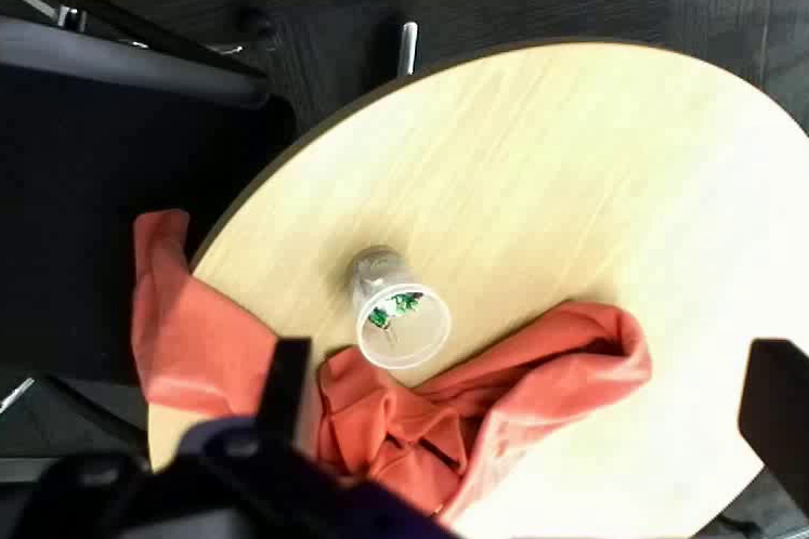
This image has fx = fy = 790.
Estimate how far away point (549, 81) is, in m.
0.79
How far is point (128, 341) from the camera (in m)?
1.11
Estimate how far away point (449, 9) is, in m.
1.48
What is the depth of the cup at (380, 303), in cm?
81.0
